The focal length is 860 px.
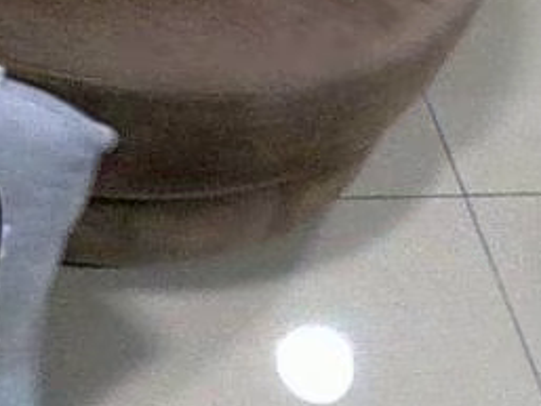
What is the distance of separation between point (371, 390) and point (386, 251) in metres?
0.171

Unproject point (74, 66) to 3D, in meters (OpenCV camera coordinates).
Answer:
(-0.134, -0.094, 0.573)

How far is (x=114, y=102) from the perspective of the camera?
0.597 metres

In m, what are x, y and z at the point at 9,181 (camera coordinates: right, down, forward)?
(-0.160, -0.013, 0.517)

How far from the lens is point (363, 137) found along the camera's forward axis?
773 millimetres

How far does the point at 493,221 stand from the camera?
106.7 centimetres

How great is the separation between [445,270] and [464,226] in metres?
0.075

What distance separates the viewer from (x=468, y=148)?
3.710ft

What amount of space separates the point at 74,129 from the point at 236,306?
436 millimetres

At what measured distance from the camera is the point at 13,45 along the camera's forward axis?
0.561 m

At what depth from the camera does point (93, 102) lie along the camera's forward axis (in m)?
0.592

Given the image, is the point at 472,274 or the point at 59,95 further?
the point at 472,274

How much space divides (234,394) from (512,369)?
30.9 cm

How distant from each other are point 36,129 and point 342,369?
495mm

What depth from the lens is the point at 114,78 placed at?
23.02 inches

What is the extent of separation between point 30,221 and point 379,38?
0.997 ft

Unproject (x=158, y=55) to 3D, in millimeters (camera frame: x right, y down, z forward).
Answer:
(-79, -103, 589)

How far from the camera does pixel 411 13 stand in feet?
2.254

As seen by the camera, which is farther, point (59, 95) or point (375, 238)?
point (375, 238)

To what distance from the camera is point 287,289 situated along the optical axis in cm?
94.6
